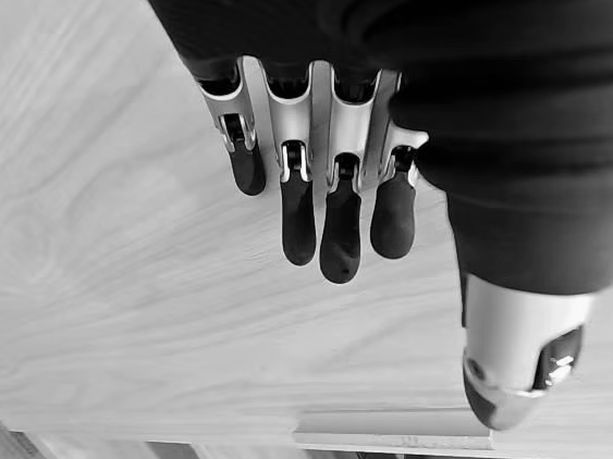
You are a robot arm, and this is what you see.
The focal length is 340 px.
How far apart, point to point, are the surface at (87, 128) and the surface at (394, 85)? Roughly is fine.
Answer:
17 cm
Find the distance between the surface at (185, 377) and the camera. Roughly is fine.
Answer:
29 cm
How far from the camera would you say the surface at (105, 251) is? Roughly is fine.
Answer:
25 cm
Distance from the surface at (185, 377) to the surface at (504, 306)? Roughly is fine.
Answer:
28 cm
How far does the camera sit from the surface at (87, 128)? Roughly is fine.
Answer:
20 cm
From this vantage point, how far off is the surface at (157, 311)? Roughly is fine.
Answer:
26 cm
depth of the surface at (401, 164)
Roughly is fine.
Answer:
13 cm
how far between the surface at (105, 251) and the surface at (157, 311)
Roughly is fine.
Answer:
6 cm
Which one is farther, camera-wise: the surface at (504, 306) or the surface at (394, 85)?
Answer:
The surface at (394, 85)
